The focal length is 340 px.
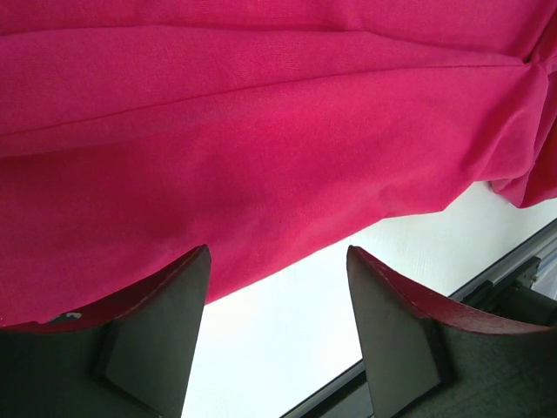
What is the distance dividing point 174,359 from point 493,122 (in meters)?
0.284

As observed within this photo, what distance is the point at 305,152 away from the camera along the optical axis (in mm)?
187

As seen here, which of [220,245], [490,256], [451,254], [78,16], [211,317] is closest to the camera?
[78,16]

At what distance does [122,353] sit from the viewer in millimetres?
70

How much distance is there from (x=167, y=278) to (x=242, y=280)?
3.64 inches

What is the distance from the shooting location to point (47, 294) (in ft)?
0.460

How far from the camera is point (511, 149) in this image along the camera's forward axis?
11.27 inches

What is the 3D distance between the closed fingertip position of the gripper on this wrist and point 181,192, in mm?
51

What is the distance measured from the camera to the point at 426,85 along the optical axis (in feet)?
0.731

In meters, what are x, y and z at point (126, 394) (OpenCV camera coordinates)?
(-0.033, 0.038, 0.072)

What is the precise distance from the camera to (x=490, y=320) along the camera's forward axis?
0.230ft

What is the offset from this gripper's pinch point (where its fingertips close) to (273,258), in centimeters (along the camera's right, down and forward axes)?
(-0.2, 0.8, 5.0)

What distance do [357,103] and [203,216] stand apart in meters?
0.110

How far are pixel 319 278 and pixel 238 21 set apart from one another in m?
0.168

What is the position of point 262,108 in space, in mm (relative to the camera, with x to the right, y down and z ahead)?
(-9, -52, 167)

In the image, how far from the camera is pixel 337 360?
30.1 cm

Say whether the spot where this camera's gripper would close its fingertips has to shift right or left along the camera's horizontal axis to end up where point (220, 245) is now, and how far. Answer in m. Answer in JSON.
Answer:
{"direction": "left", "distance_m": 0.029}

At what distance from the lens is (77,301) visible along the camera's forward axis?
0.487 feet

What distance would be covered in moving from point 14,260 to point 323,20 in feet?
0.566

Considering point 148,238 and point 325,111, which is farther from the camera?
point 325,111

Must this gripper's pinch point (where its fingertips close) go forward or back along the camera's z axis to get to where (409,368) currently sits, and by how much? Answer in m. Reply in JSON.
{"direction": "back", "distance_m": 0.071}

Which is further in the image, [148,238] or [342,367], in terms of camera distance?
[342,367]

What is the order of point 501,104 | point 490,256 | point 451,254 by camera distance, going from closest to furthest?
point 501,104
point 451,254
point 490,256

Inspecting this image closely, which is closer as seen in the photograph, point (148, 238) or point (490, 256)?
point (148, 238)

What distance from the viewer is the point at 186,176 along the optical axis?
15.3 cm

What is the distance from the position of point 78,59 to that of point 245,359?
0.640ft

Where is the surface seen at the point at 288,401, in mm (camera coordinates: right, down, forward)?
(7, 155, 281)
